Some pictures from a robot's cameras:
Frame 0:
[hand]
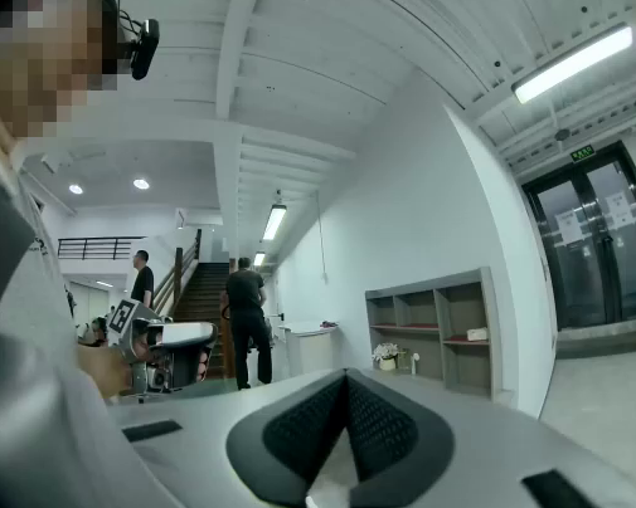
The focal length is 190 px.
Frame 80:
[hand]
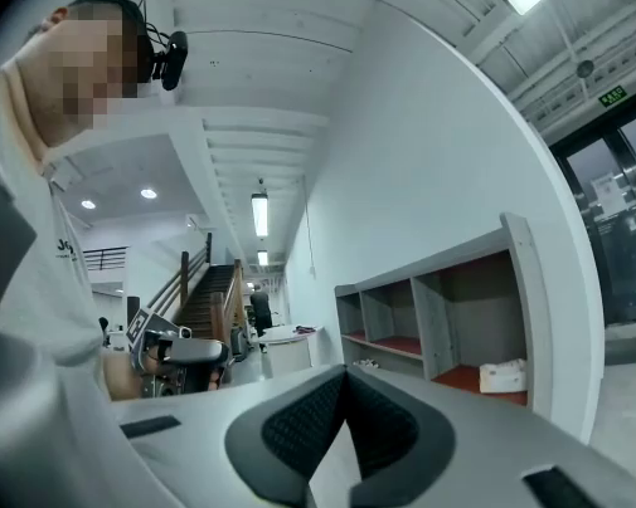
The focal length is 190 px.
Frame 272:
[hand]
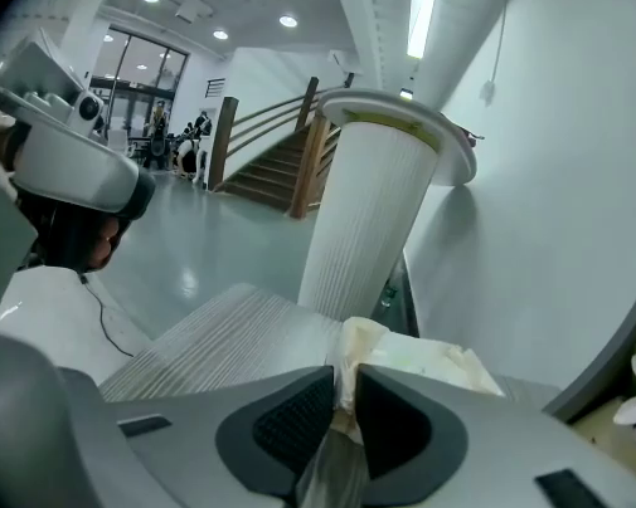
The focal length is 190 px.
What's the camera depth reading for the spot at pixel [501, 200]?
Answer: 0.41 m
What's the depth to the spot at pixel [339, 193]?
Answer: 0.46 m
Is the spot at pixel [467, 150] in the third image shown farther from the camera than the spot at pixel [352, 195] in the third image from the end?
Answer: no
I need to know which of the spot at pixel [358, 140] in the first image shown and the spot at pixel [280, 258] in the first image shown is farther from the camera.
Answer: the spot at pixel [280, 258] in the first image shown
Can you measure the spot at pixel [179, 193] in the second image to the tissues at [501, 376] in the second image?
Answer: 7.28 m
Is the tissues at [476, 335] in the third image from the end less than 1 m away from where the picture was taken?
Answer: yes
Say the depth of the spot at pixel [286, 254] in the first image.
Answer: 4.46 m
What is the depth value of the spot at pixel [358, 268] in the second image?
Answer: 1.04 m
